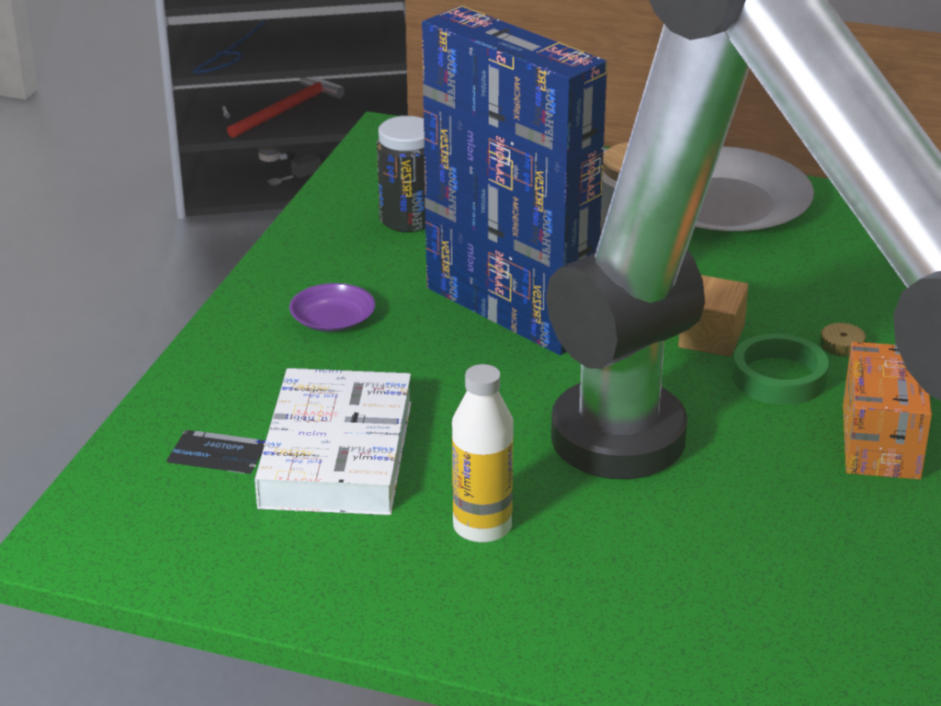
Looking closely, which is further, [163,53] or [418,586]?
[163,53]

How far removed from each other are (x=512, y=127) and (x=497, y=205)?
9.8 centimetres

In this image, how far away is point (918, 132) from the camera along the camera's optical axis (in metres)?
1.361

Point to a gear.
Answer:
(841, 338)

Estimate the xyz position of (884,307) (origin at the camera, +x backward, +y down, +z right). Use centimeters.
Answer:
(-199.8, -4.9, 44.9)

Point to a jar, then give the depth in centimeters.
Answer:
(402, 174), 208.8 centimeters

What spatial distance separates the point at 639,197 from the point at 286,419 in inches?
16.62

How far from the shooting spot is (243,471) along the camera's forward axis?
175.4 cm

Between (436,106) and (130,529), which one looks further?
(436,106)

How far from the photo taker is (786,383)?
1834 mm

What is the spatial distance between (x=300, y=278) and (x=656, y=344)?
507mm

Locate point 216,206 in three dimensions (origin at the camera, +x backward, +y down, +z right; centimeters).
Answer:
(-396.8, -31.6, -54.8)

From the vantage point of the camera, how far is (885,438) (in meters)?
1.721

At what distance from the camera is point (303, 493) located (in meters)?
1.695

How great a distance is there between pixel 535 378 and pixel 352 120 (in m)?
2.171

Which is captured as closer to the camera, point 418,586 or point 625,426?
point 418,586

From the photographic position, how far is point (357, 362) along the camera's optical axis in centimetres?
191.0

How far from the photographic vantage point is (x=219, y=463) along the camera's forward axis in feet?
5.787

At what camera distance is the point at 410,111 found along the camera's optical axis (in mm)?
2601
